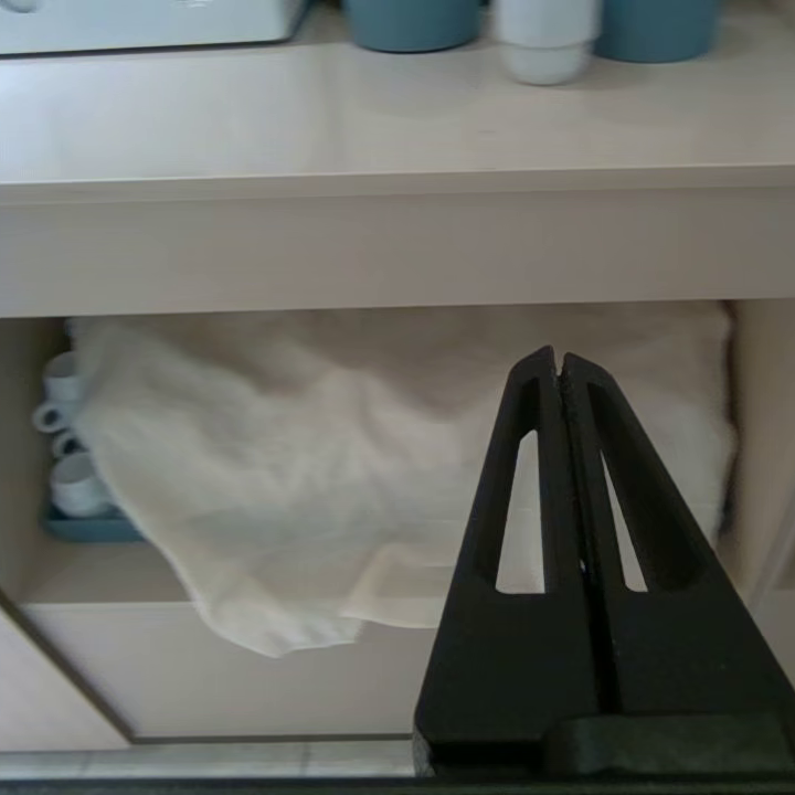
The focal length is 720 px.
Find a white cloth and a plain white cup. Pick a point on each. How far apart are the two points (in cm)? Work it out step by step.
White cloth: at (282, 426), depth ≈ 74.8 cm
Plain white cup: at (81, 495), depth ≈ 81.0 cm
Gap across the image ≈ 26.0 cm
Depth gap = 81.0 − 74.8 = 6.2 cm
Distance = √(gap across the image² + depth gap²) = √(26.0² + 6.2²) = 26.7 cm
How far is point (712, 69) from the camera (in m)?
0.556
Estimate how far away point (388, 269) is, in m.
0.486
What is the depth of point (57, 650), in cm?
85.5
